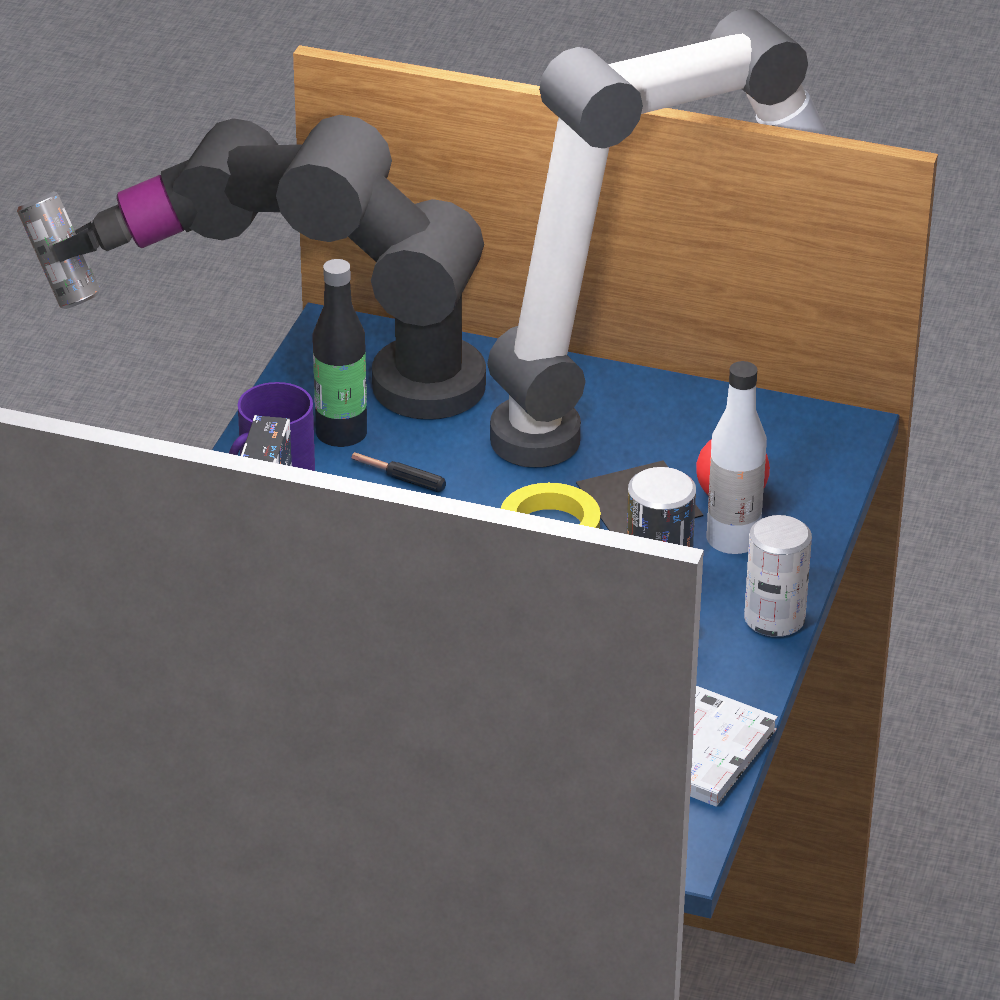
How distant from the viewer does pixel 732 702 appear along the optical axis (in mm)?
3516

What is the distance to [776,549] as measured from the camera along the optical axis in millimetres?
3554

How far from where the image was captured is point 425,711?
302.7 cm

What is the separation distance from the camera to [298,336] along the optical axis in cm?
407.1

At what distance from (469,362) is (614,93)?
1.569 ft

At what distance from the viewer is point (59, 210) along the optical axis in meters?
3.999

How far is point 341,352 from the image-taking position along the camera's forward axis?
3.813m

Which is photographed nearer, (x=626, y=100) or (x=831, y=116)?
(x=626, y=100)

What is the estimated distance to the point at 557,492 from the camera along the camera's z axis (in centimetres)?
378.9

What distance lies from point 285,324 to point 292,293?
0.308 ft

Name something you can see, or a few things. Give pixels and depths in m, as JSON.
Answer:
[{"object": "can", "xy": [662, 506], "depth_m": 3.633}]

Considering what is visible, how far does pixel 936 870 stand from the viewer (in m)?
4.662

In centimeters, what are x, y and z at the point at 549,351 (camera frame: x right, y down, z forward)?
(5.6, -16.8, 379.4)

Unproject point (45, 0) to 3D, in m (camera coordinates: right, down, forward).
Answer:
(-0.890, -0.978, 6.578)

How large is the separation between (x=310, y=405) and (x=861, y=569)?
76.7 cm

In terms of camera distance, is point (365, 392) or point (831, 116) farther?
point (831, 116)

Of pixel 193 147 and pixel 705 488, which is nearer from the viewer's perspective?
pixel 705 488

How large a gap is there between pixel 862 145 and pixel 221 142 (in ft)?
2.517
